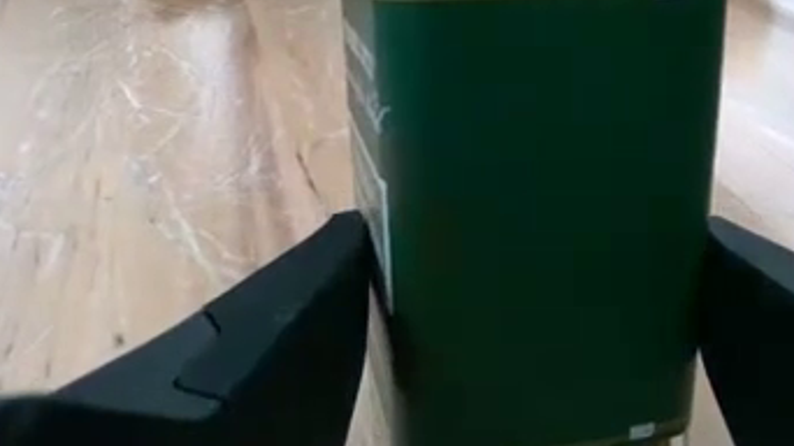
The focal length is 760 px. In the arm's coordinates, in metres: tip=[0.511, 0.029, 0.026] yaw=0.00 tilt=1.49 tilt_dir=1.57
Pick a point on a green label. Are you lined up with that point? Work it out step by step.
Green label: at (532, 203)
Spot straight below the gripper: (530, 254)
Offset right in the picture ≈ -0.002 m
Offset up in the picture ≈ -0.016 m (measured in the arm's xy plane; from this camera angle, the point appears above the landing spot)
Picture right, in the arm's axes = (cos(yaw), sin(yaw)) = (cos(0.00), sin(0.00)) = (1.000, 0.000)
Picture up, in the arm's axes = (-sin(yaw), cos(yaw)) = (0.000, 1.000)
Move = offset right · picture right + offset up · picture up = -0.002 · (1.000, 0.000) + (-0.016) · (0.000, 1.000) = (-0.002, -0.016) m
New position = tip + move = (0.511, 0.029) + (-0.002, -0.016) = (0.509, 0.013) m
Length of the move = √((-0.002)² + (-0.016)²) = 0.016 m
Lined up (within 0.02 m)? 0.016 < 0.02, so yes
